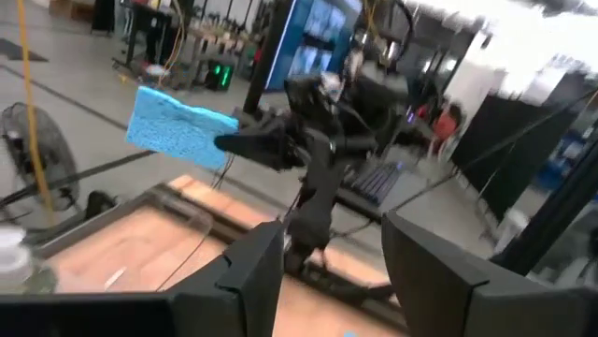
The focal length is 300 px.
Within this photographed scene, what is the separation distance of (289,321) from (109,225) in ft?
1.309

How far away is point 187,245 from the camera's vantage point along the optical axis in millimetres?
627

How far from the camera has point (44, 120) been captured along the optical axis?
134.7cm

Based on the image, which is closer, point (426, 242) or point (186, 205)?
point (426, 242)

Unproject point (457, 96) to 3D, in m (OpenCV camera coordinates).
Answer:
(2.353, -1.125, 4.542)

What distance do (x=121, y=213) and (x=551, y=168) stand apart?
4.979 m

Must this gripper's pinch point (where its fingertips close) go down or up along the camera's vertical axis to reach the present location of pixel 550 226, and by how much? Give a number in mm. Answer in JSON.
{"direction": "down", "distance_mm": 70}

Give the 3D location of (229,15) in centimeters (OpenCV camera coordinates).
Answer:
(-117.3, -253.5, 489.4)

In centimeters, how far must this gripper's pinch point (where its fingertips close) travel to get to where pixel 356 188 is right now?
91.0

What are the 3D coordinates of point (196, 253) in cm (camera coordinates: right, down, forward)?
(-21.5, 16.7, 61.8)

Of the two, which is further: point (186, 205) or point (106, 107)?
point (106, 107)

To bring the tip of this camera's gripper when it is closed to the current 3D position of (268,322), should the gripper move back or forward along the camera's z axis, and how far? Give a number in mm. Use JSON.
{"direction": "back", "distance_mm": 28}

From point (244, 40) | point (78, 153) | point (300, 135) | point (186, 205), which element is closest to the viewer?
point (300, 135)

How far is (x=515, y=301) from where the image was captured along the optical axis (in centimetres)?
4.7

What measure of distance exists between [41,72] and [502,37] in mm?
5650

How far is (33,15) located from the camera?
500.7 centimetres

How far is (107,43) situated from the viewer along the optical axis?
5.158m

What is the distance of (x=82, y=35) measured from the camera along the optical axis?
506.6 cm

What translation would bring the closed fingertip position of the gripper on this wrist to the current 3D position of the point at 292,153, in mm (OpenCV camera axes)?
(-20, -39, 243)

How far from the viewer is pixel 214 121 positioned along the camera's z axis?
33.1 cm

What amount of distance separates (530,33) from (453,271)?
17.042 ft

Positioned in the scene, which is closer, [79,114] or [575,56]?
[79,114]

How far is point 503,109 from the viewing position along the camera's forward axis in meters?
4.196

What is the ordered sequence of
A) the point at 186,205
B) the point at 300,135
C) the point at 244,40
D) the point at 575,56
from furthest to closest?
1. the point at 244,40
2. the point at 575,56
3. the point at 186,205
4. the point at 300,135

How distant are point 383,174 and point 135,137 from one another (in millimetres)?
1043

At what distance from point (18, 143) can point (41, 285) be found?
5.277 ft

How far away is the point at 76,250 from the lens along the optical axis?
0.520 meters
